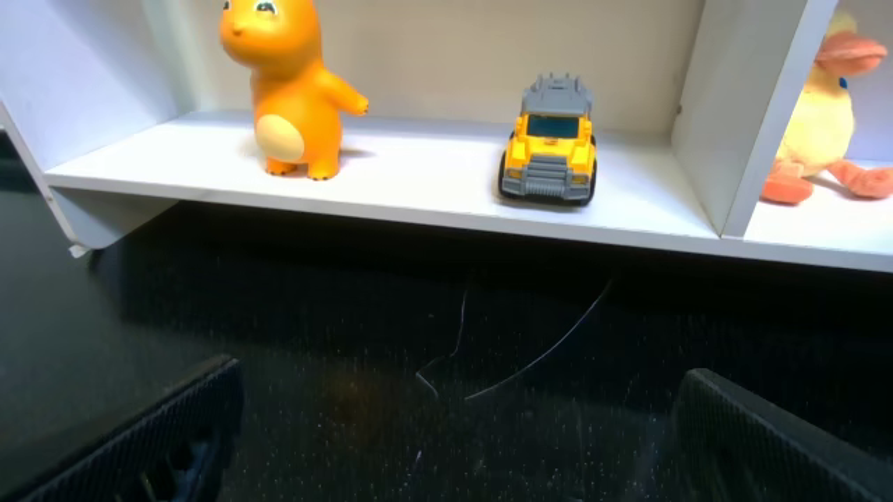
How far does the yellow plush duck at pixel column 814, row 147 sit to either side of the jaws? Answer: right 23.7 cm
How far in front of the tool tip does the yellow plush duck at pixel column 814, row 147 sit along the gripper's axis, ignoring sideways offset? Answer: 24.4 cm
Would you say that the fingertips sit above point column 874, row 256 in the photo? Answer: no
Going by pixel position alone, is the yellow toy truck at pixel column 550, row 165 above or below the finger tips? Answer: above
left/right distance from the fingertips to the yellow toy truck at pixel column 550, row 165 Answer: right 5.7 cm
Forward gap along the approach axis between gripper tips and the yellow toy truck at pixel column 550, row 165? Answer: 20.8 cm
